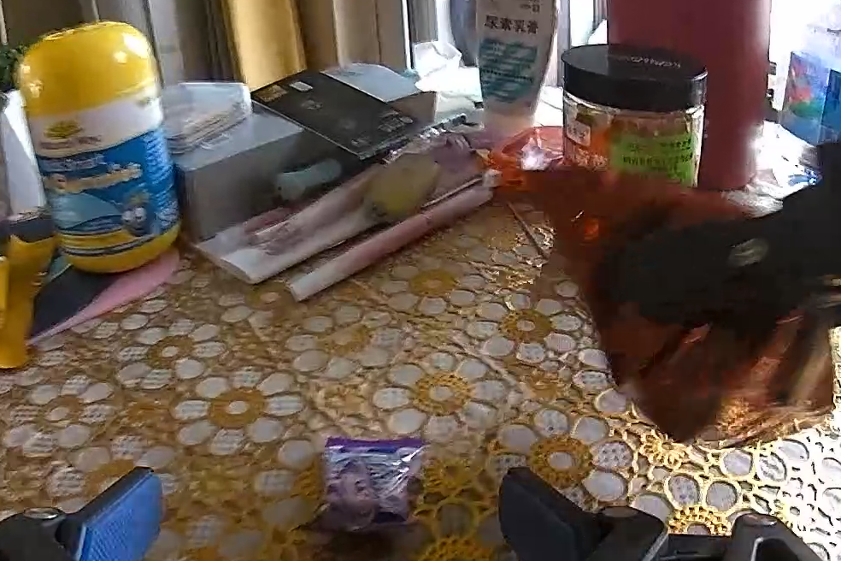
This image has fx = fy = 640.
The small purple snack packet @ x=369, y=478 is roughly 2.4 cm across.
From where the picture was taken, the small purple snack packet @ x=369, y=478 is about 16.2 cm away.
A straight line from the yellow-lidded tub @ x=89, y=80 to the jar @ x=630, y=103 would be 20.8 cm long.
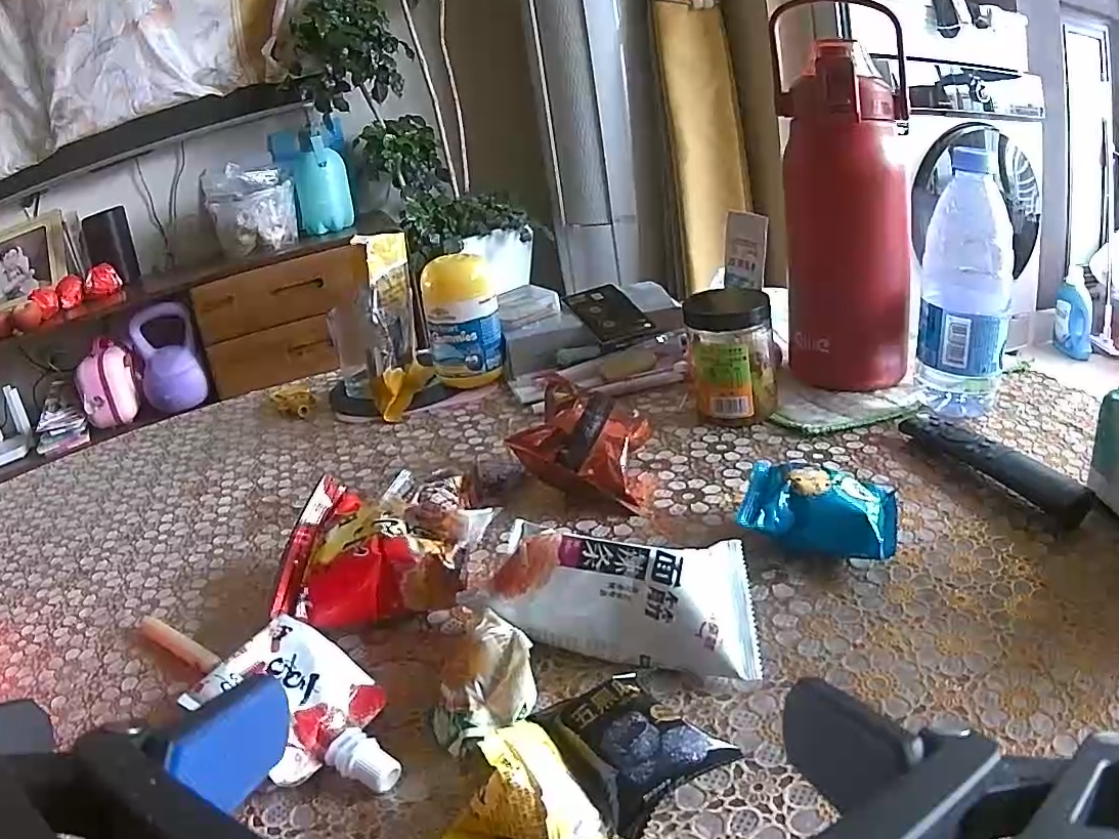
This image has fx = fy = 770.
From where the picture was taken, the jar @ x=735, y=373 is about 49.6 cm away.
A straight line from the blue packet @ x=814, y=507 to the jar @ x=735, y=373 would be 15.9 cm long.
